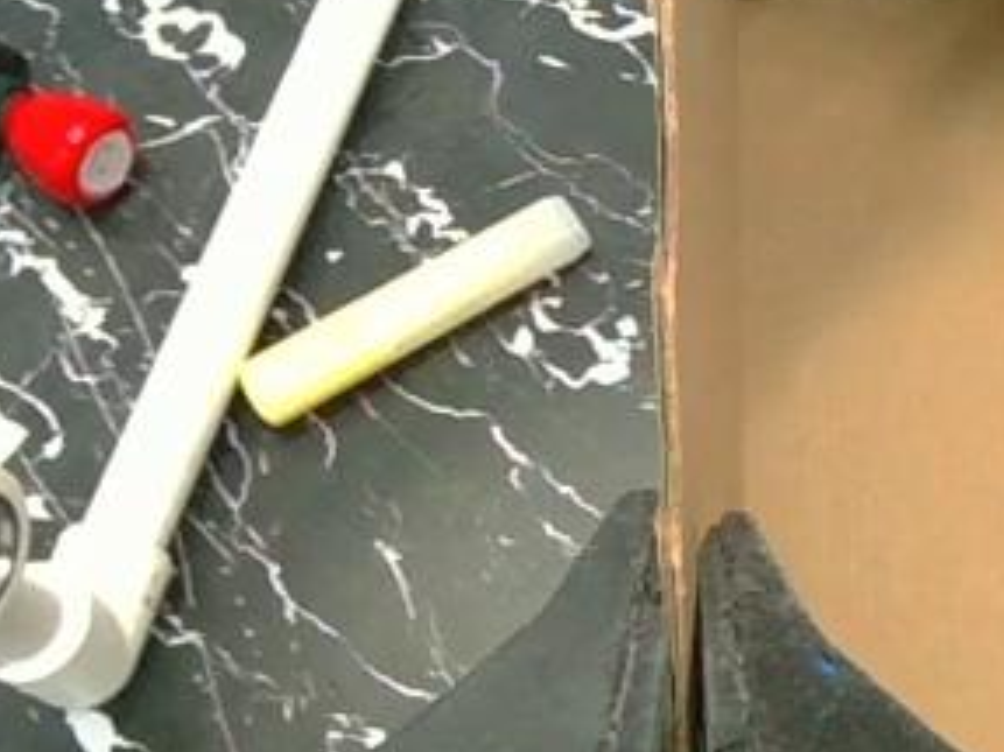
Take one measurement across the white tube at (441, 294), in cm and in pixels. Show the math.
True span ≈ 11.8 cm
Edges: (251, 401), (577, 218)
Apparent span = √((577 − 251)² + (401 − 218)²) = 374 px
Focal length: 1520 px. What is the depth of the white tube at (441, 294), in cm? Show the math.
Depth = focal length × true span ÷ apparent span = 1520 × 11.8 ÷ 374 = 48.0 cm
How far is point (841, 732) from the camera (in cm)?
8.8
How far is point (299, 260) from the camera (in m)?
0.509
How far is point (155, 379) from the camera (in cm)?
46.8
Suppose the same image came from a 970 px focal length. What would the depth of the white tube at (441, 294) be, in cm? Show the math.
Depth = focal length × true span ÷ apparent span = 970 × 11.8 ÷ 374 = 30.6 cm
